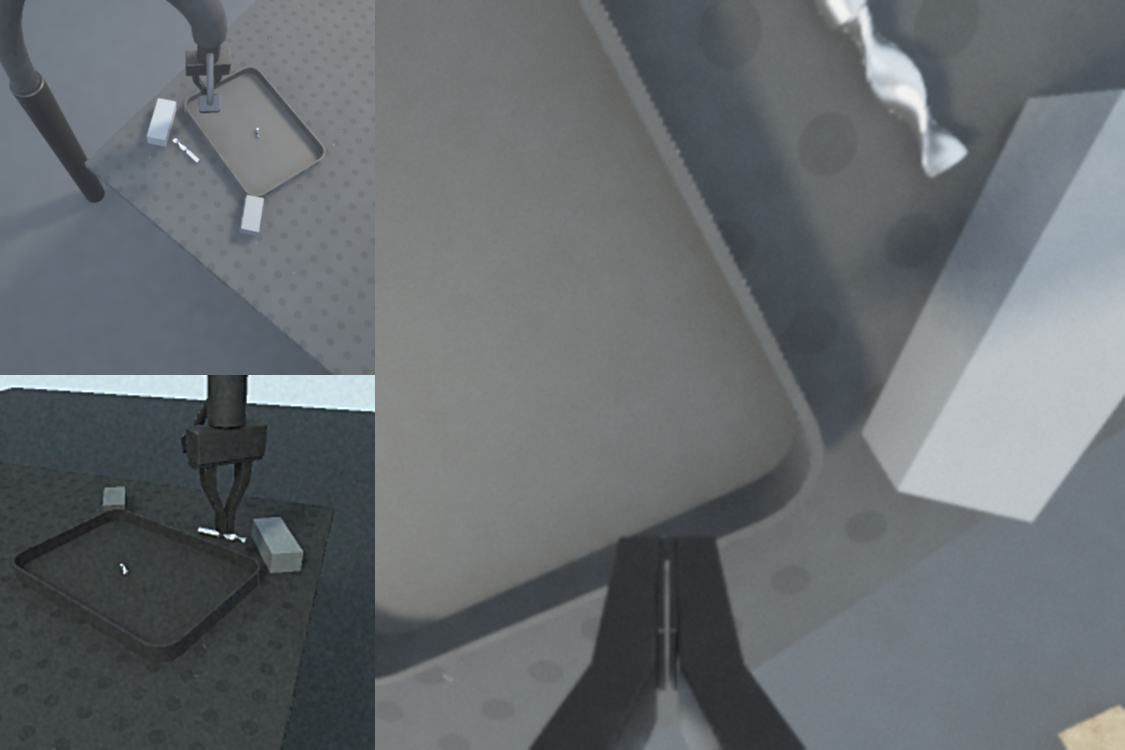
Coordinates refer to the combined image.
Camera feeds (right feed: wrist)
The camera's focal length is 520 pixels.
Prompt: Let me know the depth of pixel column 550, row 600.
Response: 19.0 cm.

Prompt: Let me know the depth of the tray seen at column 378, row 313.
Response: 15.1 cm.

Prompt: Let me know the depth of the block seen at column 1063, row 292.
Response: 14.8 cm.

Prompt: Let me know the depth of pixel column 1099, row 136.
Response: 13.3 cm.

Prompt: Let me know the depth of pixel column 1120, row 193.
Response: 13.9 cm.

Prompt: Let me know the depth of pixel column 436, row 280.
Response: 15.0 cm.

